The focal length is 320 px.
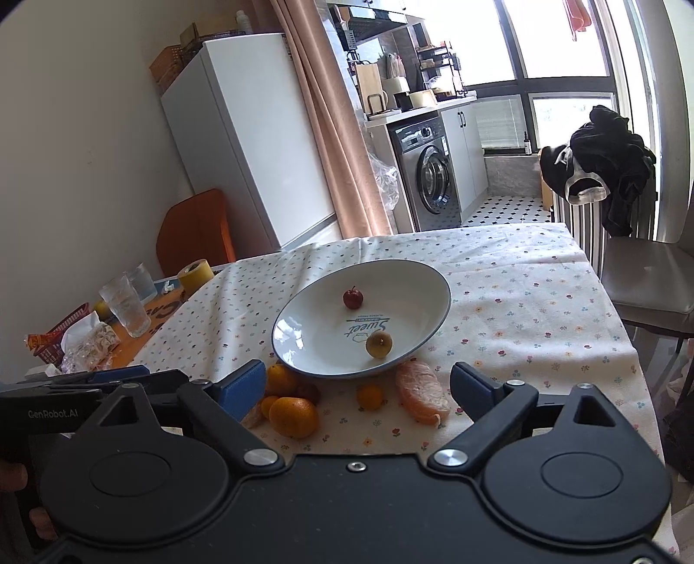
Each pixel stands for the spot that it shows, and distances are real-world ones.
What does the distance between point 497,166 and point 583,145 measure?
1.848m

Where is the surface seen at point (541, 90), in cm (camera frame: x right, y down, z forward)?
(149.5, -158.6, 194.0)

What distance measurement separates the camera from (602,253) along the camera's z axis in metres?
1.023

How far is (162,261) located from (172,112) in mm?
709

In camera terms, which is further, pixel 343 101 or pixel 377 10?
pixel 377 10

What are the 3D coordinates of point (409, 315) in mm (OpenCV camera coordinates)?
(62, 34, 380)

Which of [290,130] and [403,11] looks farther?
[403,11]

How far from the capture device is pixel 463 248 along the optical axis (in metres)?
0.492

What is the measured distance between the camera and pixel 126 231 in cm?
118.8

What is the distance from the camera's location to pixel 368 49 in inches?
89.37

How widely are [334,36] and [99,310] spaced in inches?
56.17

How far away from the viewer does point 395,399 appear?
287 mm

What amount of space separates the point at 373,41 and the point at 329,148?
6.393 ft

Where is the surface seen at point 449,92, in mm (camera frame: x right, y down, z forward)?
(768, -1606, 2261)

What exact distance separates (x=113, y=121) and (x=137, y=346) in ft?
3.971

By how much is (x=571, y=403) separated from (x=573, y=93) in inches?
111.82

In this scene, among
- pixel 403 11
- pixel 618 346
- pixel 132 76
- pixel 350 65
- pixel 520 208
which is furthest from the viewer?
pixel 520 208

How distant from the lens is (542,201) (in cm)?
230.4

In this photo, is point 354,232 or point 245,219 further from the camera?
point 354,232

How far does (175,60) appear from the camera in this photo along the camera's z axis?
0.975 metres

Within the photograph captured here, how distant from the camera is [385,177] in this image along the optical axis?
156.4 cm

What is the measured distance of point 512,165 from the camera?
2452mm

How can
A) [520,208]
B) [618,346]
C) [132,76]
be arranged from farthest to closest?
[520,208] > [132,76] > [618,346]
